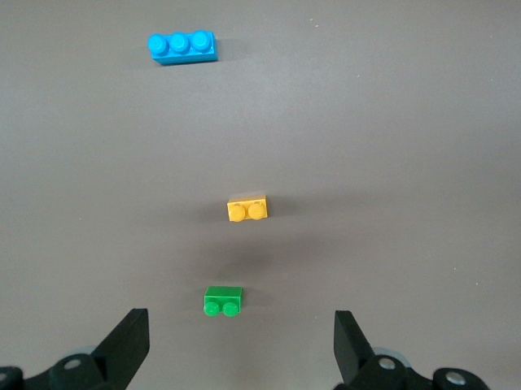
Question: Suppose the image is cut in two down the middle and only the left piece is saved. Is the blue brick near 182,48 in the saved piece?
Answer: Yes

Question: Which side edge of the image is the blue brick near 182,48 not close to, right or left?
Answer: Right

